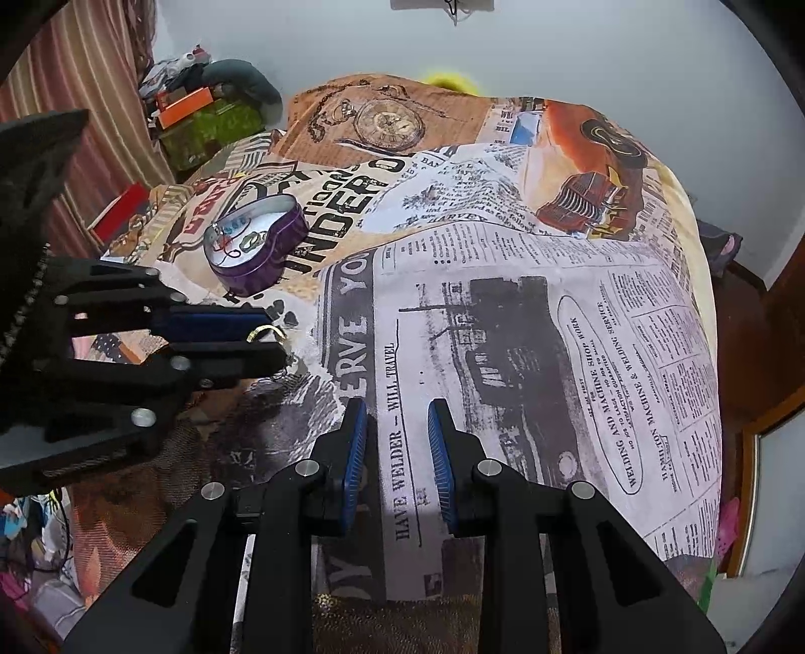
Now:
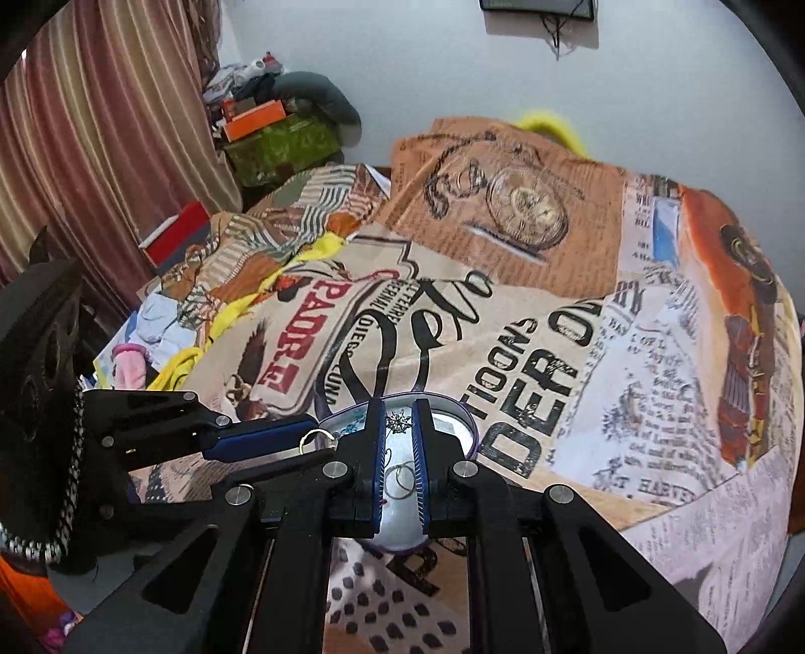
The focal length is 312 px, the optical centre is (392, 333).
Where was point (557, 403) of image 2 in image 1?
[367, 197]
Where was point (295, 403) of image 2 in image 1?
[199, 237]
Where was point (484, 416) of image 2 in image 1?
[315, 213]
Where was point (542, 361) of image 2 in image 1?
[359, 180]
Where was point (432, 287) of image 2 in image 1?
[300, 172]
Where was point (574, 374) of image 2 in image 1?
[384, 185]
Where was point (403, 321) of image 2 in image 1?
[273, 185]
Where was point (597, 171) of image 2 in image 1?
[464, 99]
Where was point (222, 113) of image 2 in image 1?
[156, 105]
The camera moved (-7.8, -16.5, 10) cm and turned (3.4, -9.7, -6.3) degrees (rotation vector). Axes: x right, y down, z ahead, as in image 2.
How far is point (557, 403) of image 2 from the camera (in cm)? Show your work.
Match in image 1: (367, 197)
Lens distortion: too large to triangulate
Depth: about 19.4 cm
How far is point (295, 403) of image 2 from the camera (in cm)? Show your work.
Match in image 1: (199, 237)
Lens distortion: too large to triangulate
Depth: about 23.1 cm
